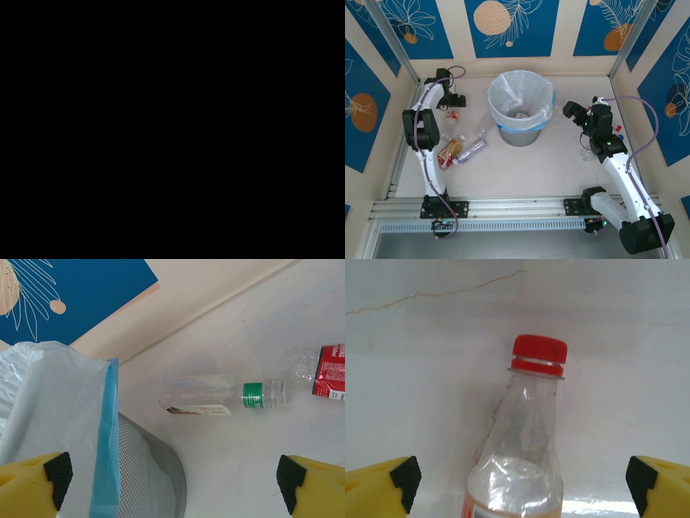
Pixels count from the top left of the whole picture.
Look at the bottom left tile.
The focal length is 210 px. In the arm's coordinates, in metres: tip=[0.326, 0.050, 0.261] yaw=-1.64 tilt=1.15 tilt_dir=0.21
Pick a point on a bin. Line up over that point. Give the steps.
Bin: at (151, 475)
Spot straight below the gripper: (275, 509)
Gap right in the image ~ -0.131 m
Gap up in the image ~ 0.039 m
Image right, in the arm's axes = (cos(yaw), sin(yaw)) = (cos(-1.64), sin(-1.64)) = (-0.069, -0.998)
Image up, in the arm's axes = (-sin(yaw), cos(yaw)) = (0.998, -0.069)
Move = gap right * image right + gap up * image up = -0.131 * (-0.069, -0.998) + 0.039 * (0.998, -0.069) = (0.048, 0.128) m
New position = tip + move = (0.326, 0.050) + (0.048, 0.128) = (0.374, 0.178) m
Distance to move = sqrt(0.048**2 + 0.128**2) = 0.137 m
Lined up before the move (within 0.02 m)? 0.137 >= 0.02, so no
